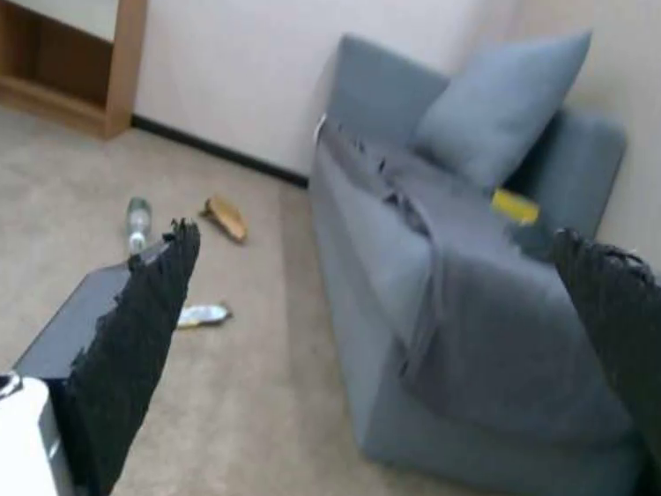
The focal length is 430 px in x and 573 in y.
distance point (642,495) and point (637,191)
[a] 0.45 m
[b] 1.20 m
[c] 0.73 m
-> [c] 0.73 m
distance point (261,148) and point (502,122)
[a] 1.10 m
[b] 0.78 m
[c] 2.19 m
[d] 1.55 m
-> [a] 1.10 m
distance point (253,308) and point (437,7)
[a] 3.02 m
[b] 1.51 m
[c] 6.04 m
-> [b] 1.51 m
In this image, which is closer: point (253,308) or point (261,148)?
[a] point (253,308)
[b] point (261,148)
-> [a] point (253,308)
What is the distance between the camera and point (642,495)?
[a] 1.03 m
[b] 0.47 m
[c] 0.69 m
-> [c] 0.69 m
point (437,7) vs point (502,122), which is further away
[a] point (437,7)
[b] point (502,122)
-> [a] point (437,7)
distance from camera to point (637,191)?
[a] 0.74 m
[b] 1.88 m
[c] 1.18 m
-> [c] 1.18 m
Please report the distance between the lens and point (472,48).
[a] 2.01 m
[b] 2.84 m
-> [a] 2.01 m
